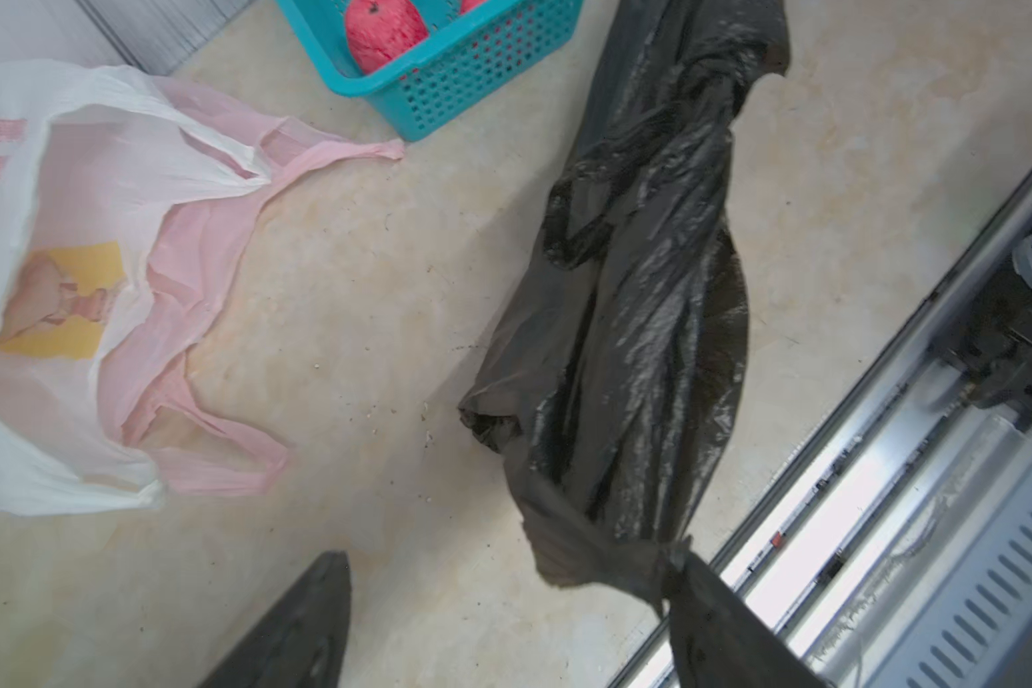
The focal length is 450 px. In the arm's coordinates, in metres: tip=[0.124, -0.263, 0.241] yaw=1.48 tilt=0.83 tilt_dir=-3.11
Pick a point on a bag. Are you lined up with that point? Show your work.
Bag: at (19, 173)
Where the gripper would land, going straight down: (535, 504)
Offset right in the picture ≈ -0.308 m
Offset up in the picture ≈ 0.185 m
Picture right, in the arm's axes = (cos(yaw), sin(yaw)) = (cos(1.48), sin(1.48)) = (0.091, 0.996)
Picture up, in the arm's axes = (-sin(yaw), cos(yaw)) = (-0.996, 0.091)
Move = offset right * picture right + offset up * picture up = -0.308 * (0.091, 0.996) + 0.185 * (-0.996, 0.091) = (-0.212, -0.290) m
Goal = tip + move = (0.124, -0.263) + (-0.212, -0.290) = (-0.088, -0.553) m
Distance to move = sqrt((-0.212)^2 + (-0.290)^2) = 0.359 m
Lined up (within 0.02 m)? 0.359 >= 0.02, so no
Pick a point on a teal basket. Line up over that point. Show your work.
Teal basket: at (486, 45)
Where the gripper would land, going straight down: (535, 504)
Offset right in the picture ≈ -0.024 m
Offset up in the picture ≈ 0.325 m
Picture right, in the arm's axes = (cos(yaw), sin(yaw)) = (cos(1.48), sin(1.48)) = (0.091, 0.996)
Picture up, in the arm's axes = (-sin(yaw), cos(yaw)) = (-0.996, 0.091)
Move = offset right * picture right + offset up * picture up = -0.024 * (0.091, 0.996) + 0.325 * (-0.996, 0.091) = (-0.326, 0.006) m
Goal = tip + move = (0.124, -0.263) + (-0.326, 0.006) = (-0.202, -0.257) m
Distance to move = sqrt((-0.326)^2 + 0.006^2) = 0.326 m
Already lined up (within 0.02 m)? 0.326 >= 0.02, so no
